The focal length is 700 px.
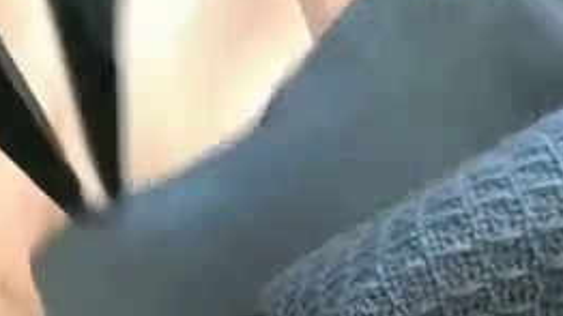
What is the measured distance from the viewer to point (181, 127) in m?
0.228

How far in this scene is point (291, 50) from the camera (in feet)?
0.747

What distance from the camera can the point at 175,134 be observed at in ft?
0.745

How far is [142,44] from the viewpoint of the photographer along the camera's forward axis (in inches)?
9.86

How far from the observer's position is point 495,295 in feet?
0.252

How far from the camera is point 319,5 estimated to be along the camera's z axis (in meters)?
0.233
